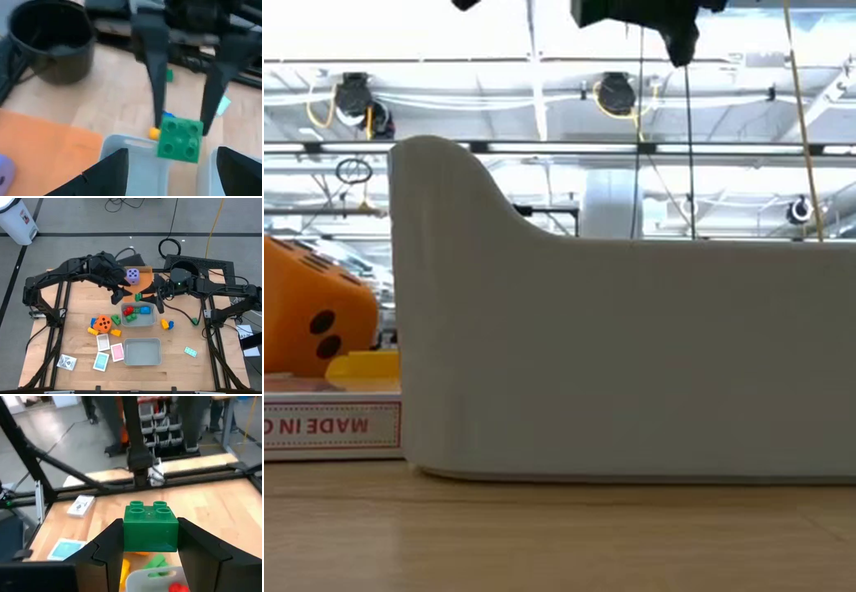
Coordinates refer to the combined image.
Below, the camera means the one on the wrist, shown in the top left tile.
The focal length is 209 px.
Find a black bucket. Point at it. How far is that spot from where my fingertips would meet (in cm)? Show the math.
Where the fingertips would meet: at (172, 154), depth ≈ 11.0 cm
Black bucket: at (51, 38), depth ≈ 54.0 cm
Ahead = object depth - fingertip depth = 54.0 - 11.0 = 43.0 cm
Right of the fingertips ≈ -27.4 cm
Down from the fingertips ≈ -22.5 cm
Distance = √(ahead² + right² + down²) = √(43.0² + (-27.4)² + (-22.5)²) = 55.7 cm
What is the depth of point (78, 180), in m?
0.070
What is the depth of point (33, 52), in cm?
39.6
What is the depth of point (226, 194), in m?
0.095
